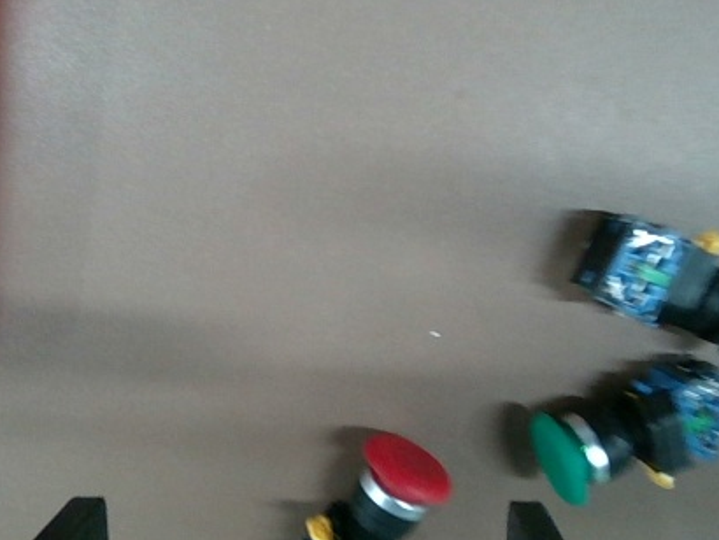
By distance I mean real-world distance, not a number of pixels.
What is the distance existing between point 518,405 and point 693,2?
6.83 inches

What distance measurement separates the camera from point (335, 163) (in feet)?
0.860

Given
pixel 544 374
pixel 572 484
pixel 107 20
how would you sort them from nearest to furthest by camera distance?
1. pixel 107 20
2. pixel 572 484
3. pixel 544 374

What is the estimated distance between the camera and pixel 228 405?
0.277m

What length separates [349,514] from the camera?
0.272 m

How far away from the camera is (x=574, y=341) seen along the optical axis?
0.286 meters

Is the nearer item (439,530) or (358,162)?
(358,162)

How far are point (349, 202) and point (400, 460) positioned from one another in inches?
4.07

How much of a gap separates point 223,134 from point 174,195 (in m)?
0.030

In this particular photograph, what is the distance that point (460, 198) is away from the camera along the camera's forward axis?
269 millimetres

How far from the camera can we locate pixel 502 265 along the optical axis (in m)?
0.276

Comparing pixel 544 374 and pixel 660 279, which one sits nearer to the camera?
pixel 660 279

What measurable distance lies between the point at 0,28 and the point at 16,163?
1.87 inches

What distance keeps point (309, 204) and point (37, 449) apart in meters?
0.150

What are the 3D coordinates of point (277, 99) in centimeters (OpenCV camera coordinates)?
(-3.1, -6.4, 25.5)

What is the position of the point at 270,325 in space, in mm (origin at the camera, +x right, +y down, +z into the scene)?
(-35, 22, 272)

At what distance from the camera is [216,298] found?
10.55 inches

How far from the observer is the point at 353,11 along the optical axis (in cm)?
25.1

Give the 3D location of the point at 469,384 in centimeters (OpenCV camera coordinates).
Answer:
(4.6, 4.8, 28.5)

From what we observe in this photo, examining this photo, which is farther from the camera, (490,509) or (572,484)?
(490,509)

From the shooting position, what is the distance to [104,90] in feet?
0.815

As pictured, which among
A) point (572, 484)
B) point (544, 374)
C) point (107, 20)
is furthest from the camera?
point (544, 374)

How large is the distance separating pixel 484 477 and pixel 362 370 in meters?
0.074
